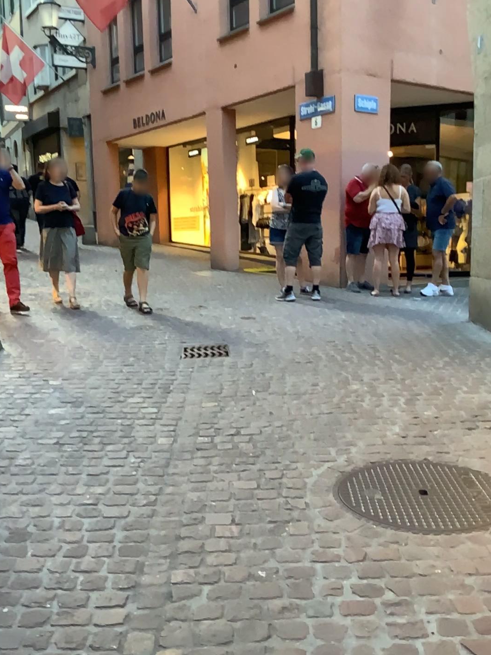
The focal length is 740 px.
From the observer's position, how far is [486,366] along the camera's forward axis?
4.85 m

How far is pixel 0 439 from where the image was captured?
12.0 feet

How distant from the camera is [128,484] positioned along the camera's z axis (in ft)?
10.2

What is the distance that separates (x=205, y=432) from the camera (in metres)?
3.75

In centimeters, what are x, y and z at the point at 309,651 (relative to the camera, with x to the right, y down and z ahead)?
(17, 86, 194)

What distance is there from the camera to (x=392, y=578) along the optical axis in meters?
2.29

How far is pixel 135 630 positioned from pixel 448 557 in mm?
1037

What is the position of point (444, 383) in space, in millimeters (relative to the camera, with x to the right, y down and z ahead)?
(1214, 345, 4479)

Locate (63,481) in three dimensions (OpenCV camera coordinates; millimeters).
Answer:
(-780, 657, 3146)

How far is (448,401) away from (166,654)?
2599 mm

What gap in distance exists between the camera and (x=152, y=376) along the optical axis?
4.81 m

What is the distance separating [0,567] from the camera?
2434 mm

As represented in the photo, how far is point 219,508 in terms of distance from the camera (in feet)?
9.41

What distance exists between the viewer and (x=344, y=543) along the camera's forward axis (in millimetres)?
2539
